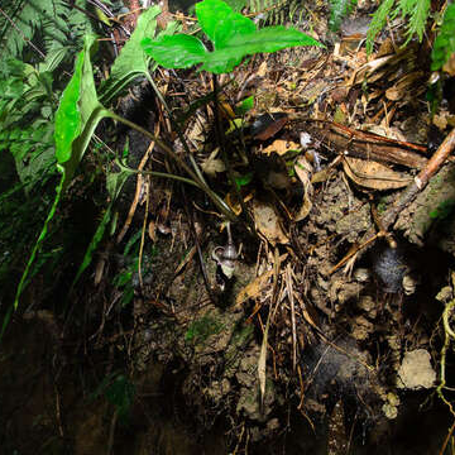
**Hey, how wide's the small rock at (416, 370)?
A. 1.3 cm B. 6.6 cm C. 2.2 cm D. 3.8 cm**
D. 3.8 cm

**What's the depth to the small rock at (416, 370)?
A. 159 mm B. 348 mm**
B. 348 mm

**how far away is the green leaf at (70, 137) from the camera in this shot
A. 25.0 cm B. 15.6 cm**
A. 25.0 cm

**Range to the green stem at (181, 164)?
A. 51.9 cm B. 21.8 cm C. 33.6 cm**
C. 33.6 cm

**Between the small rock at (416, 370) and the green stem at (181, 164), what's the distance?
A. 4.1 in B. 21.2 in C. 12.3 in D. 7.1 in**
C. 12.3 in

